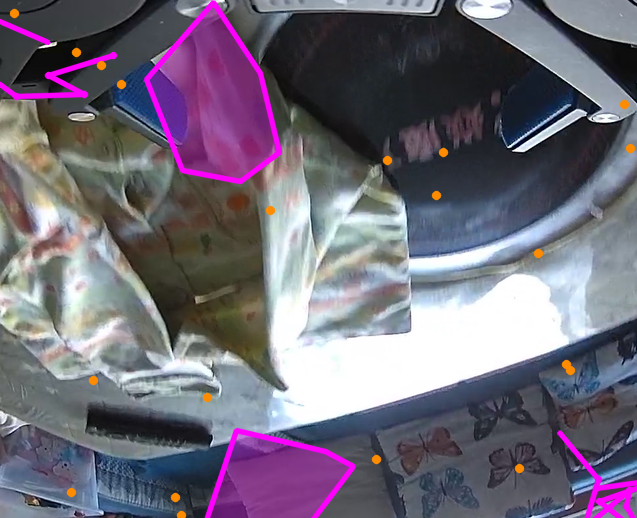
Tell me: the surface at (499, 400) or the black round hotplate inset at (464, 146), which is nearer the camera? the black round hotplate inset at (464, 146)
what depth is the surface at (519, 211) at 12 in
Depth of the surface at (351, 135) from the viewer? 10 in
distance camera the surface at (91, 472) 57 in
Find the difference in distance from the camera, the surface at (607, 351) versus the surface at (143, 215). 40 in
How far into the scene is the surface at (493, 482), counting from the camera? 58 in
